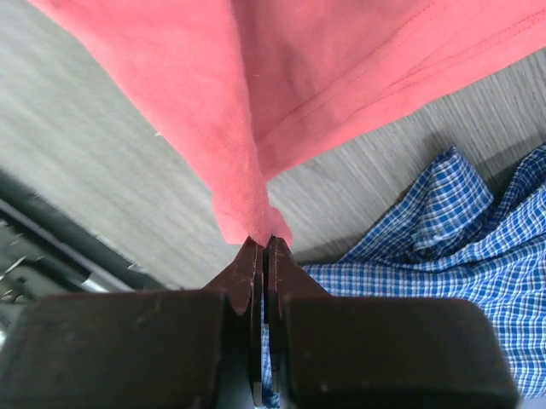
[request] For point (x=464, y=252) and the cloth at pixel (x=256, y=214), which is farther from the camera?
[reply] Point (x=464, y=252)
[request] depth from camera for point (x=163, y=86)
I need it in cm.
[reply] Roughly 16.2 cm
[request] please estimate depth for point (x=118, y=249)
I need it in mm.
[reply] Roughly 242 mm
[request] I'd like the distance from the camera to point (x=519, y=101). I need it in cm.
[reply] Roughly 18.3 cm
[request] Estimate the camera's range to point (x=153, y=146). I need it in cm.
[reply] Roughly 19.8 cm
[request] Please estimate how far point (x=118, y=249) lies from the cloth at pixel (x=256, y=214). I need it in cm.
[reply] Roughly 15.4 cm
